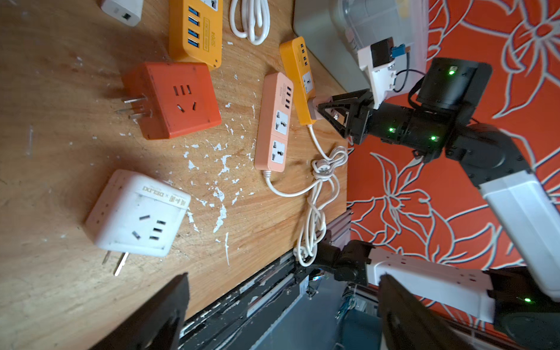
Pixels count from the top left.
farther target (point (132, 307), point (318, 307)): point (318, 307)
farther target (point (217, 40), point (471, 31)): point (471, 31)
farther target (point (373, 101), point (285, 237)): point (285, 237)
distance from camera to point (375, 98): 311 millimeters
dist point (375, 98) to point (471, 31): 496 millimeters
